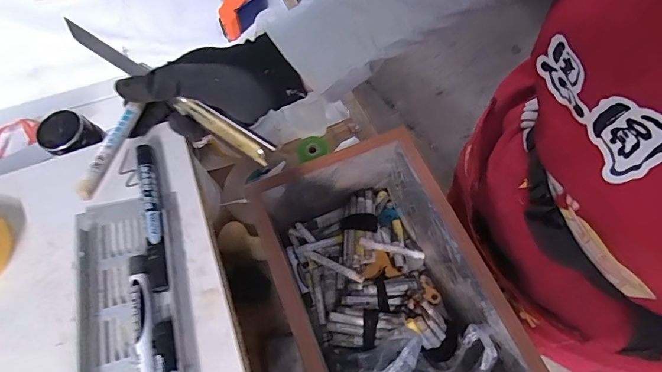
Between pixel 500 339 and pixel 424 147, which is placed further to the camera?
pixel 424 147

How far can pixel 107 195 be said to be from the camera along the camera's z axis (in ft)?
1.076

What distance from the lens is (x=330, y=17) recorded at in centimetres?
30.5

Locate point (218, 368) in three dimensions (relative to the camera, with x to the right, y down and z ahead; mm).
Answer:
(-77, 126, 268)

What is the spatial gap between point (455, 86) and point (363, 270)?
114.0 cm

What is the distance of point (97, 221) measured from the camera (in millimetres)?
313

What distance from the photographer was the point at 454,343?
1.709ft

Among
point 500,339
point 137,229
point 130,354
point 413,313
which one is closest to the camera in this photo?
point 130,354

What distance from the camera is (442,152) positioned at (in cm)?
140.7

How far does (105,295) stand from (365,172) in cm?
38.3

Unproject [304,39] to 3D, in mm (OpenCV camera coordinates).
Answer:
(-21, -118, 312)

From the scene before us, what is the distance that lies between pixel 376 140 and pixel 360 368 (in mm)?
301

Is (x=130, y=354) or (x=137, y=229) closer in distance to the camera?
(x=130, y=354)

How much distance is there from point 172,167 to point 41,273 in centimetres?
12.7

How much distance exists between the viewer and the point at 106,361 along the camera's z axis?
26.7 cm

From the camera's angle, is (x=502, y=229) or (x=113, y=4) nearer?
(x=502, y=229)

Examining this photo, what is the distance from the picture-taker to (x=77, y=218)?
0.313 m

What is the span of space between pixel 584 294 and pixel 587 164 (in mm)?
183

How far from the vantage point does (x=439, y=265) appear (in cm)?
56.0

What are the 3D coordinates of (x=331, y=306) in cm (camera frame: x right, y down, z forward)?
(0.0, 18.5, 59.6)

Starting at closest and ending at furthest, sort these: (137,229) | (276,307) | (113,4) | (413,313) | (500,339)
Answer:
(137,229)
(500,339)
(413,313)
(276,307)
(113,4)

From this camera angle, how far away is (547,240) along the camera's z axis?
0.345 m

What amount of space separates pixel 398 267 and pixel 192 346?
1.302 feet
